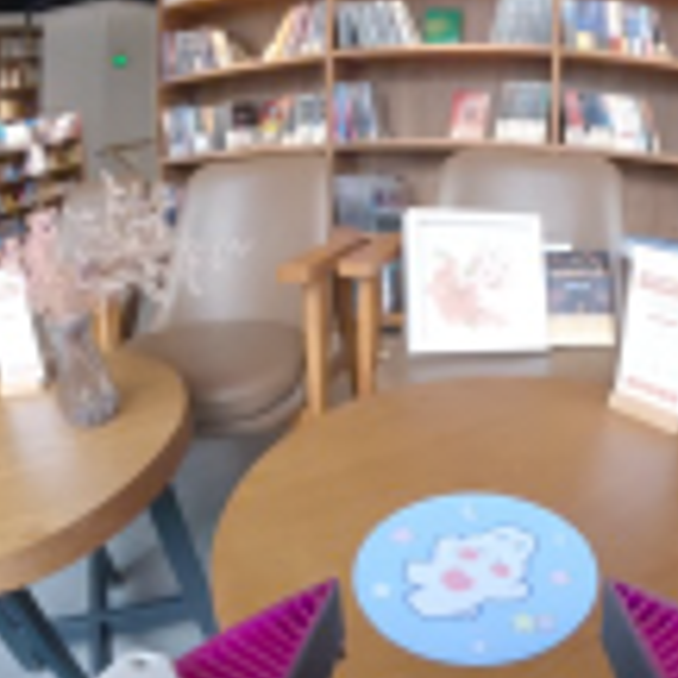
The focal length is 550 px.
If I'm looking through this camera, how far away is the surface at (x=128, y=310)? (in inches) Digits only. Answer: 59.3
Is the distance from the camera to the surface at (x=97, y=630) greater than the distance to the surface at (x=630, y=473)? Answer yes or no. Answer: Yes
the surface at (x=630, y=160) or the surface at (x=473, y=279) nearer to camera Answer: surface at (x=473, y=279)
